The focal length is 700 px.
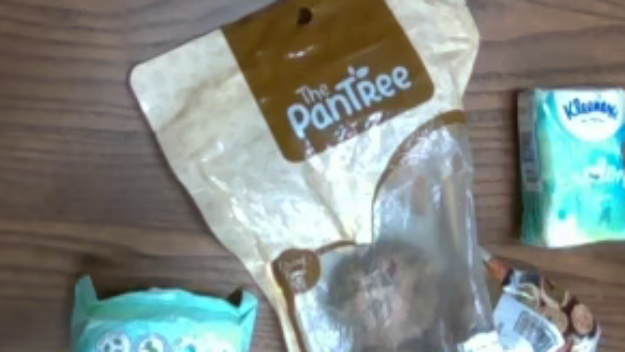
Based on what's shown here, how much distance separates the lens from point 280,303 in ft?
1.044

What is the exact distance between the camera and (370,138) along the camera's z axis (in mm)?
290

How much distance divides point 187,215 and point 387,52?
0.112 meters

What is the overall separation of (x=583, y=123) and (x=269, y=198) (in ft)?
0.493

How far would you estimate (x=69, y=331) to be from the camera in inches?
11.91

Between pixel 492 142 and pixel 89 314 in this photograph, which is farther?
pixel 492 142

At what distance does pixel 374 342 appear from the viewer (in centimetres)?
31.2

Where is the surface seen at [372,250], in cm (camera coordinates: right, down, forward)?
(2.7, 3.3, 30.8)

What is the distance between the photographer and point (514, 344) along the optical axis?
299 millimetres

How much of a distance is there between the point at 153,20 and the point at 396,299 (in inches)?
6.28

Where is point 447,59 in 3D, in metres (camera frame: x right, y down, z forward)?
(0.058, -0.050, 0.303)

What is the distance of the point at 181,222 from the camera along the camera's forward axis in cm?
31.1

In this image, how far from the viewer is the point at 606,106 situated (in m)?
0.327

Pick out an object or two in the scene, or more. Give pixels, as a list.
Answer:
- clear window [391, 305]

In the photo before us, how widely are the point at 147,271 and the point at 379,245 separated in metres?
0.103

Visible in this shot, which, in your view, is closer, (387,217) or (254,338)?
(387,217)

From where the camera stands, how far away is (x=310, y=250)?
1.020 ft
